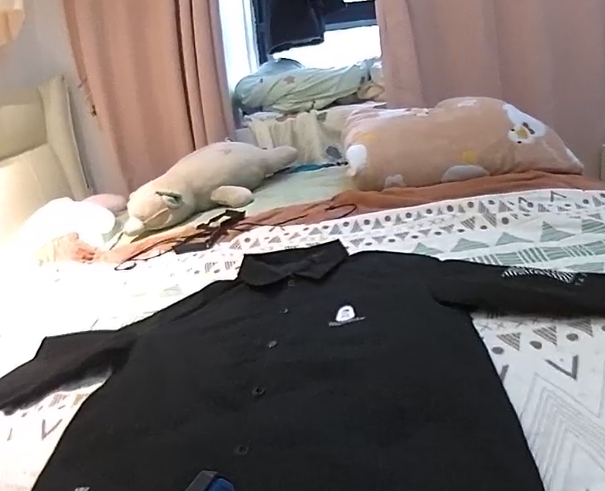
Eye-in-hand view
- How far is the surface at x=104, y=230 from where the picture was taken? In centimeters, please. Just the number.
= 153.7
- At what distance from the camera does the surface at x=251, y=463 appear? In centimeters, please. Just the number.
= 39.5
- Tell me if the surface at x=433, y=354 is farther away than the surface at x=422, y=137.
= No
- The surface at x=572, y=433 and the surface at x=111, y=271: which is further from the camera?
= surface at x=111, y=271
- please estimate depth for the surface at x=519, y=3
In centimeters, please. Just the number.
= 158.2
